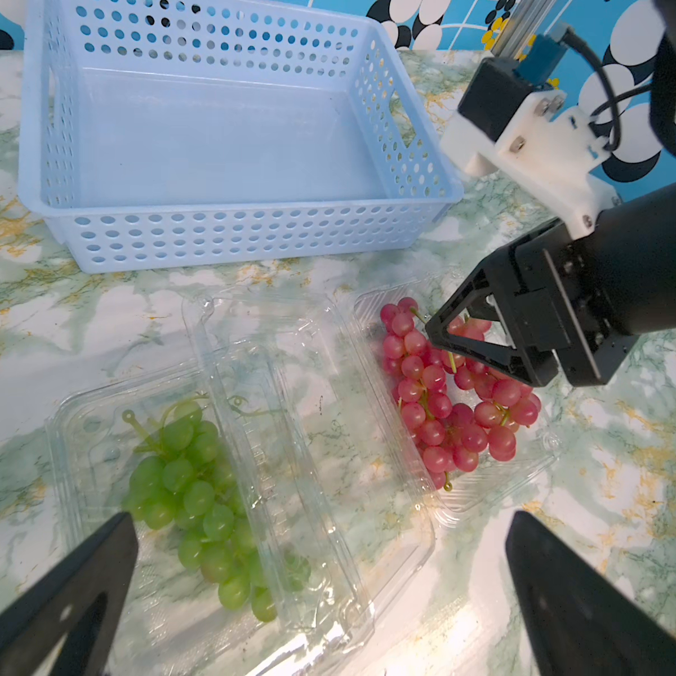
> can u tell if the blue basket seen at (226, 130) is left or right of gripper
Left.
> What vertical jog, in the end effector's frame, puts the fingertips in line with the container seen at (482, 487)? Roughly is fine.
7 inches down.
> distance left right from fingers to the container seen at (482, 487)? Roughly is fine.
6 inches right.
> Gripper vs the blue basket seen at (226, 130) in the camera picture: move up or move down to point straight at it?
Up.
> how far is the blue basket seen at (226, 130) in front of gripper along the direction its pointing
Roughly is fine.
~15 inches.
